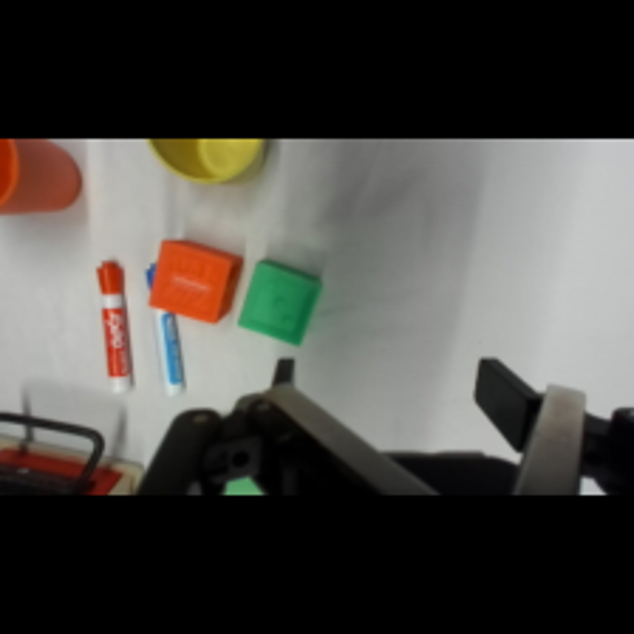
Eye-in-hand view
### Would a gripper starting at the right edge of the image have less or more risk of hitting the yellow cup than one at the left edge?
less

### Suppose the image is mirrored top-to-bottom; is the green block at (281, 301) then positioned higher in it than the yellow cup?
yes

